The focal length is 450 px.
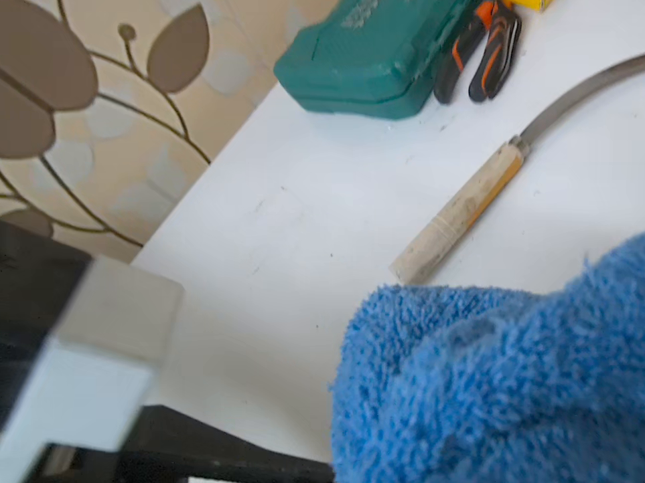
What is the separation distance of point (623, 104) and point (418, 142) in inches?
6.95

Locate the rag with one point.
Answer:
(630,439)

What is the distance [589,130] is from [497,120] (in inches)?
3.24

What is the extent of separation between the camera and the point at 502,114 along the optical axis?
0.367 m

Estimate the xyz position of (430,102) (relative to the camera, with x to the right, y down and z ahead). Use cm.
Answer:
(10.7, -12.6, 43.5)

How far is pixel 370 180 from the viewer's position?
16.89 inches

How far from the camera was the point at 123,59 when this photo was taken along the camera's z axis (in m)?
0.629

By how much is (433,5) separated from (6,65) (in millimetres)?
444

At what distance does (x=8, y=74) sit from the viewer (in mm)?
586

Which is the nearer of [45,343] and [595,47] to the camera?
[45,343]

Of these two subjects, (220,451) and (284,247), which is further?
(284,247)

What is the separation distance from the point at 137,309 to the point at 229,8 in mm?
624

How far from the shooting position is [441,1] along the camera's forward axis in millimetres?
423

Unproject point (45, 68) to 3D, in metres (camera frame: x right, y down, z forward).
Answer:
(-0.279, -0.169, 0.599)

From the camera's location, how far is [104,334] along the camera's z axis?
0.117m

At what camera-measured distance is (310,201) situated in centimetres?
46.8

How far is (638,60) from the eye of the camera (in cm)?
30.0

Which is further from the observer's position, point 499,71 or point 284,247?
point 284,247
